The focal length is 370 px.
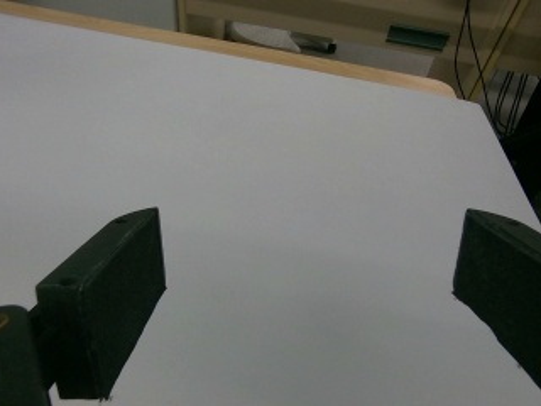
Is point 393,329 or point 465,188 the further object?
point 465,188

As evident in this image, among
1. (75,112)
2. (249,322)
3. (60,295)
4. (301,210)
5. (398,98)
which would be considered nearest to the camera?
(60,295)

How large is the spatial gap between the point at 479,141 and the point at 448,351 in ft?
0.77

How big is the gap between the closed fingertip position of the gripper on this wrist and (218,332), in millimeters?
93

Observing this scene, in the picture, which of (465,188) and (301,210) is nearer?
(301,210)

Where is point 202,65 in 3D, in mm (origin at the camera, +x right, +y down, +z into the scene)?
(-75, -152, 405)

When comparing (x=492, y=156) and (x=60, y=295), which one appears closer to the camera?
(x=60, y=295)

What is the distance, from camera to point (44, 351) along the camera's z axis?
0.06 m

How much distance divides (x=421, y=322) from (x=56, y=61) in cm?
40.4

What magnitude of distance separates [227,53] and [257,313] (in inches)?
15.59

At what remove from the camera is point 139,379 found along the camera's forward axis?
0.16 m

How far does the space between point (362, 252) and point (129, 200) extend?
151 millimetres

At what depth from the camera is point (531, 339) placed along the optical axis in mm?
75

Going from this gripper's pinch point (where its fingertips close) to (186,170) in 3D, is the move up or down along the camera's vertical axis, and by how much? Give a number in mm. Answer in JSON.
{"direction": "up", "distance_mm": 30}

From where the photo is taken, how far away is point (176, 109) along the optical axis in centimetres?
32.8

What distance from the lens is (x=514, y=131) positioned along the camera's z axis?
115.9 cm

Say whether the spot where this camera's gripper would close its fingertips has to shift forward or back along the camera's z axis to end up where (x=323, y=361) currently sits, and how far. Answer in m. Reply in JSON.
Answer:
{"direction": "forward", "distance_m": 0.060}

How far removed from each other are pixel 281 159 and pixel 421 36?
49.14 inches

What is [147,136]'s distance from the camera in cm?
29.2

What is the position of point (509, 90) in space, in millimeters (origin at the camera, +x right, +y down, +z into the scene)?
(1054, -495, 1589)

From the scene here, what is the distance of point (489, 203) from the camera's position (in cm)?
27.5

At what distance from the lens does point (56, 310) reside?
63 millimetres

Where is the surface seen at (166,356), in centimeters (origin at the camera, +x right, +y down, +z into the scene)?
(-4.7, 6.9, 16.7)

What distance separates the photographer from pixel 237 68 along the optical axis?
40.7cm

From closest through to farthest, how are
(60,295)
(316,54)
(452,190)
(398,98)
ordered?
1. (60,295)
2. (452,190)
3. (398,98)
4. (316,54)

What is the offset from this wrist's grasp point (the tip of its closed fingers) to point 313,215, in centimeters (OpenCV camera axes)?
(1.8, 0.2, 13.2)

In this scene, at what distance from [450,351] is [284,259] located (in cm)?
9.8
